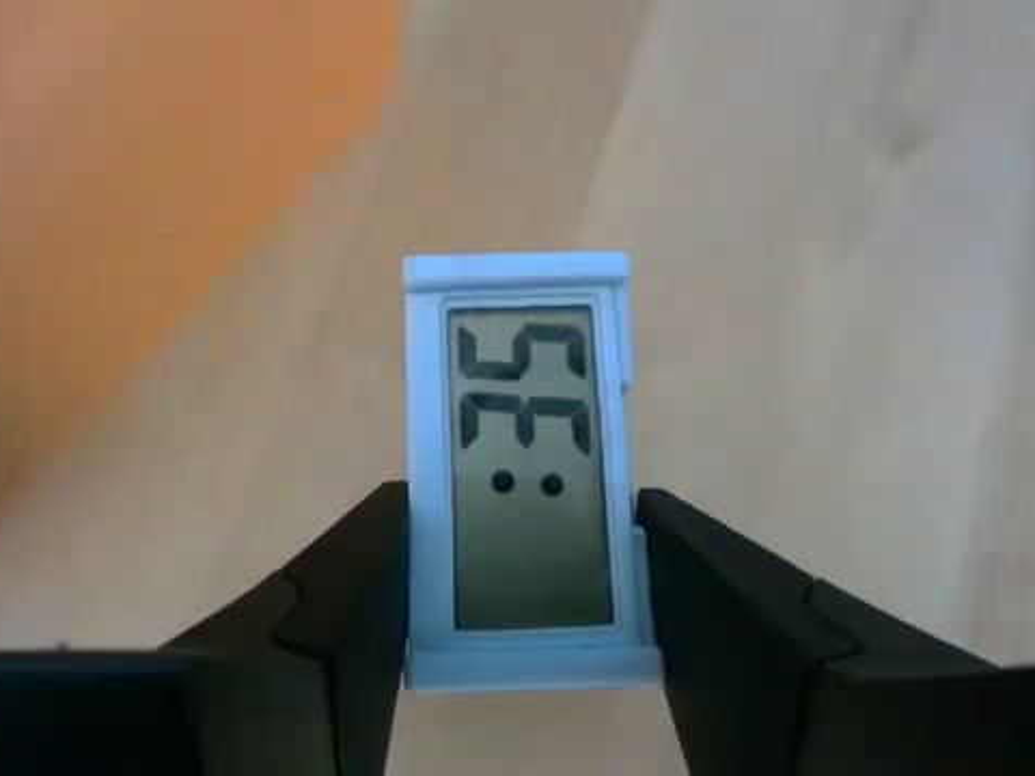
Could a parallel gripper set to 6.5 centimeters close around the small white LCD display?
Yes.
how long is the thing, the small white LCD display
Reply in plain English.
Around 6.3 centimeters long.
